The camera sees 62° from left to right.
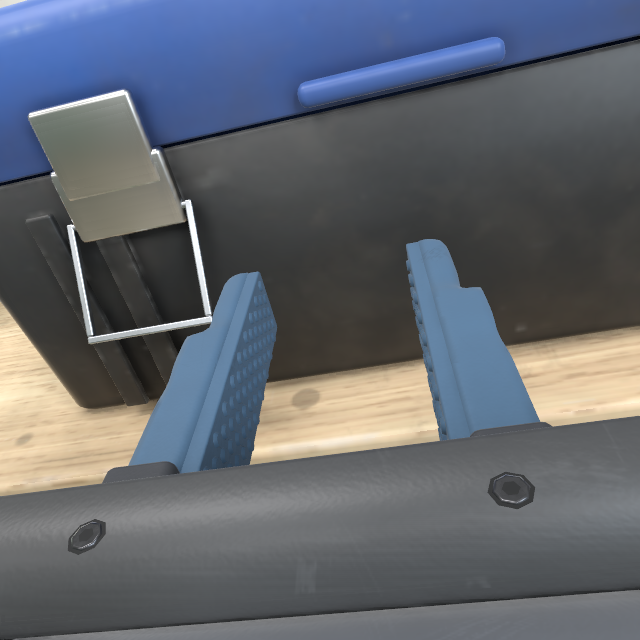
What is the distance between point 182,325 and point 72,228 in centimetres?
6.0

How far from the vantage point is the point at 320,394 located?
0.828 feet

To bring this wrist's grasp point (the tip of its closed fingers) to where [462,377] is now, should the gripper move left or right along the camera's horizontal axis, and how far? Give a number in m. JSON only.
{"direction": "right", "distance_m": 0.020}

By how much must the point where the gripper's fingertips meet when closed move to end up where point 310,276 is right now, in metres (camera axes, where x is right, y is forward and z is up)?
(-0.009, 0.077, 0.009)

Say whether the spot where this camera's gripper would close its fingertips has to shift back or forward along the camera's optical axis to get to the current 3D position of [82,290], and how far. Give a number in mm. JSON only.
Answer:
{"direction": "forward", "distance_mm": 62}

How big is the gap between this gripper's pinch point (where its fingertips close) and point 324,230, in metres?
0.069

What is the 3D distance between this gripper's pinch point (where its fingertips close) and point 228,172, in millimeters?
80

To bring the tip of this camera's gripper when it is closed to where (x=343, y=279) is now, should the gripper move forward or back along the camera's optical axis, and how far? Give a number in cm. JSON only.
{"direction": "forward", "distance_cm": 7.7}

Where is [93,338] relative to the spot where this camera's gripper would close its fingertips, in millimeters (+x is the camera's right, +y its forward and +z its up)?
(-97, 63, -17)

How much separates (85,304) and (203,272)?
0.170ft

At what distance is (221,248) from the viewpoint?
0.729 feet

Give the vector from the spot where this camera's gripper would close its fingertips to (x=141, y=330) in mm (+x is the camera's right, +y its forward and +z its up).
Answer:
(-77, 59, -14)

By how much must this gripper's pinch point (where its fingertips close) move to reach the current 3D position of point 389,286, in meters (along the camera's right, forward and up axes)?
(0.025, 0.078, 0.005)

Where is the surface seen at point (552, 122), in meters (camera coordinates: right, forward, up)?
(0.083, 0.189, 0.071)

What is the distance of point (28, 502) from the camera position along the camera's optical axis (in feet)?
0.237

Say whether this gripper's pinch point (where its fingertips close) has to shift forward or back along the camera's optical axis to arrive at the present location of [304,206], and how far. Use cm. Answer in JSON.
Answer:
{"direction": "forward", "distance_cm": 5.8}

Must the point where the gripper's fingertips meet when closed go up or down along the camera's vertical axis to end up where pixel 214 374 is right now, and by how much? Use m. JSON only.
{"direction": "down", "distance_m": 0.021}

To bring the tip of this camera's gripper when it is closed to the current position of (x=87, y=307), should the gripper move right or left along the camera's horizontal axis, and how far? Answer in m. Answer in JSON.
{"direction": "left", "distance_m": 0.100}

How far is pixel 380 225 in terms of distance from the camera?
214mm
